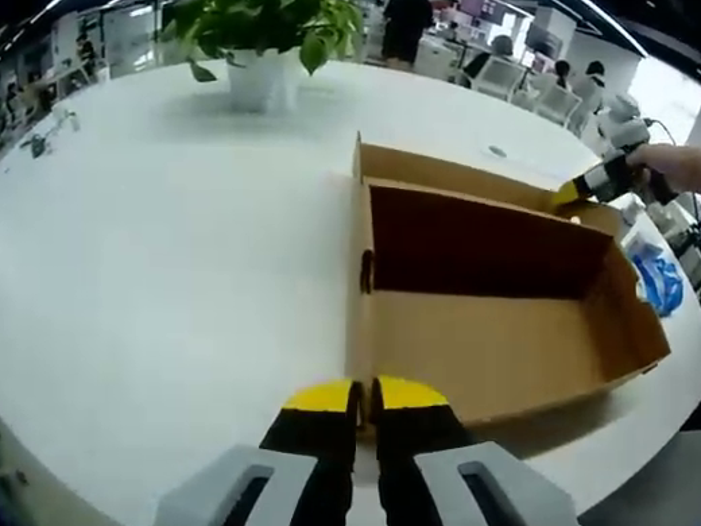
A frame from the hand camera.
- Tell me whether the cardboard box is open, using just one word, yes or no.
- Yes
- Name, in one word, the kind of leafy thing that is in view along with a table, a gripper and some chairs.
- Plant
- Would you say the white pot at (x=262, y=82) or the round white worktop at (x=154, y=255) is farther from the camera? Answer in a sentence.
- Checking the white pot at (x=262, y=82) against the round white worktop at (x=154, y=255), the farther from the camera turns out to be the white pot.
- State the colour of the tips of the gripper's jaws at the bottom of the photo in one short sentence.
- The tips of the jaws are yellow.
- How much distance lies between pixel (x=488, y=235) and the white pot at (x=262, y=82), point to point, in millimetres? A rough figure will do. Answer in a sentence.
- A string stretched from pixel (x=488, y=235) to the white pot at (x=262, y=82) would measure 455 mm.
